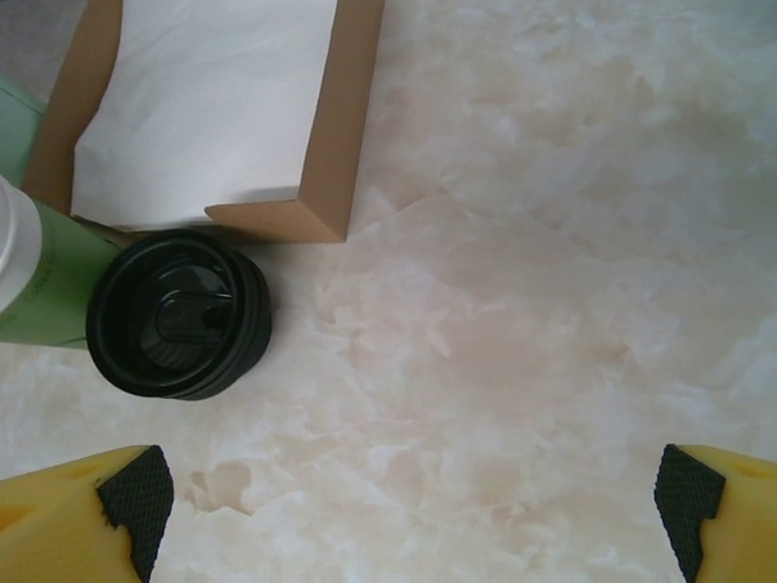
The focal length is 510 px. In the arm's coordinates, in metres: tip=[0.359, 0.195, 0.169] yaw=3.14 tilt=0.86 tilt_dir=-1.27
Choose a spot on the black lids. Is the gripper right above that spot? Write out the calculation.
Black lids: at (180, 315)
Going straight down, the gripper lands at: (522, 467)
Offset right in the image: about -0.173 m
Offset up in the image: about 0.079 m
Image right, in the arm's axes = (cos(yaw), sin(yaw)) = (cos(3.14), sin(3.14)) = (-1.000, 0.002)
Image up, in the arm's axes = (-sin(yaw), cos(yaw)) = (-0.002, -1.000)
Move = offset right * image right + offset up * image up = -0.173 * (-1.000, 0.002) + 0.079 * (-0.002, -1.000) = (0.173, -0.079) m
Target = tip + move = (0.359, 0.195) + (0.173, -0.079) = (0.532, 0.116) m
Distance to move = sqrt(0.173^2 + (-0.079)^2) = 0.190 m
Lined up (within 0.02 m)? 0.190 >= 0.02, so no
